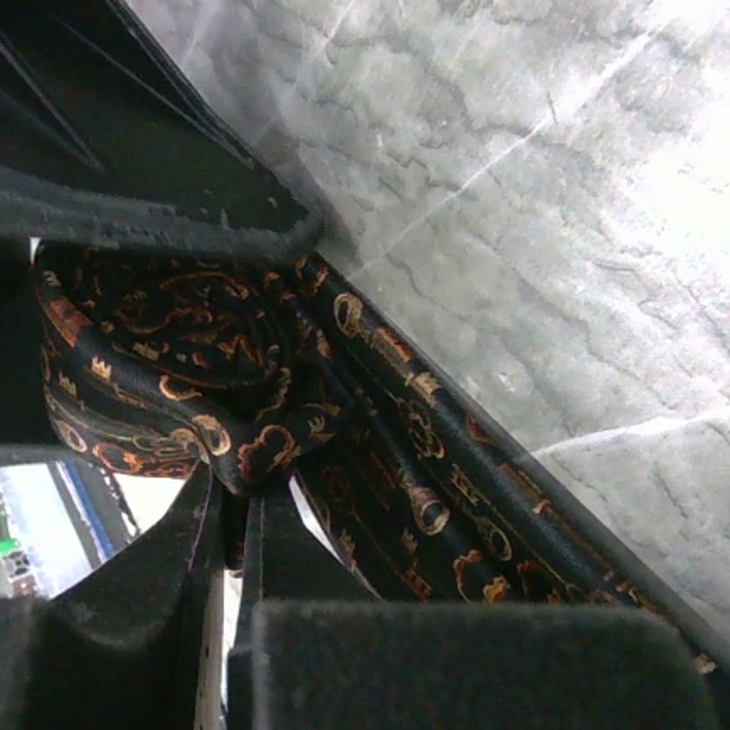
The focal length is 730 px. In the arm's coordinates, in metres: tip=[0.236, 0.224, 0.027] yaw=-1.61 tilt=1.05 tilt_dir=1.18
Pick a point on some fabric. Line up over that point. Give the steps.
Fabric: pixel (231, 367)
Going straight down, the gripper lands at: (325, 449)
Error right in the image ≈ 0.003 m
Error up in the image ≈ 0.030 m
Image right, in the arm's axes = (cos(yaw), sin(yaw)) = (cos(-1.61), sin(-1.61)) = (-0.039, -0.999)
Image up, in the arm's axes = (-sin(yaw), cos(yaw)) = (0.999, -0.039)
Move = error right · image right + error up · image up = 0.003 · (-0.039, -0.999) + 0.030 · (0.999, -0.039) = (0.030, -0.004) m
New position = tip + move = (0.236, 0.224) + (0.030, -0.004) = (0.266, 0.220) m
Length of the move = √(0.030² + (-0.004)²) = 0.030 m
Lined up before moving (within 0.02 m)? 0.030 ≥ 0.02, so no
